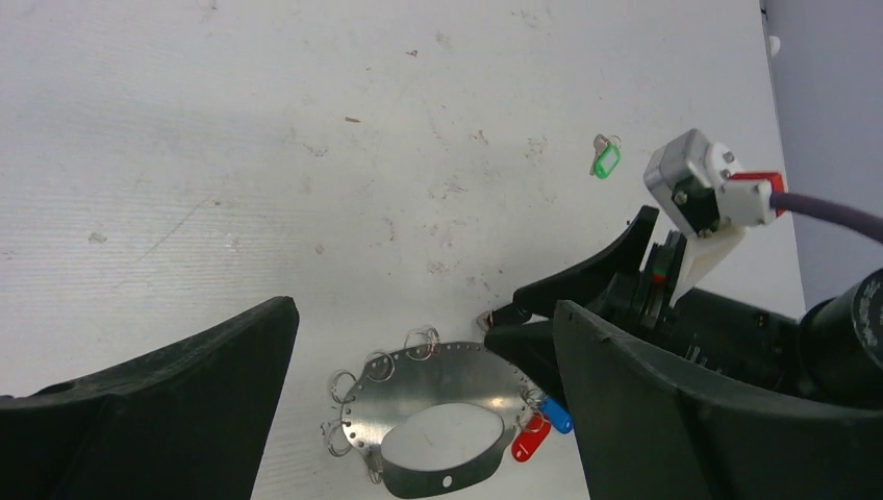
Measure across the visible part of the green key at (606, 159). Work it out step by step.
Real size ≈ 5.0 cm
Endpoints: (604, 178), (609, 136)
Apparent size = √((609 − 604)² + (178 − 136)²) = 42 px
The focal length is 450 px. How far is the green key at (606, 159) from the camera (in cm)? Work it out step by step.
Distance = focal length × real size / apparent size = 450 × 5.0 / 42 = 53.6 cm
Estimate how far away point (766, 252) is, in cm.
65.1
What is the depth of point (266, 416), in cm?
12.4
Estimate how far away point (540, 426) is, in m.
0.41
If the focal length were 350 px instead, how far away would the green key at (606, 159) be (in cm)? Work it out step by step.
Distance = focal length × real size / apparent size = 350 × 5.0 / 42 = 41.7 cm
